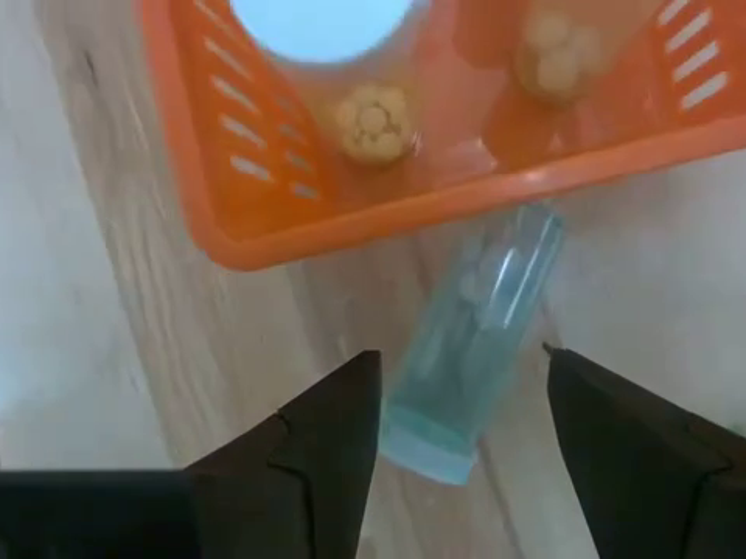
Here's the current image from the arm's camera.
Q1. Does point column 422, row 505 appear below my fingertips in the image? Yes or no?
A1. Yes.

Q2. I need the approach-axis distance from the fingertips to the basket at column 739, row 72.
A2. 17 millimetres more.

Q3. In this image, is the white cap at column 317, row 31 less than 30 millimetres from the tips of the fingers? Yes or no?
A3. no

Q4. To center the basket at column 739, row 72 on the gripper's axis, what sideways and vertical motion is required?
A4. The gripper should go 56 millimetres right and 60 millimetres up.

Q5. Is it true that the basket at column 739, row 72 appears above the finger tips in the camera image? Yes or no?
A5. Yes.

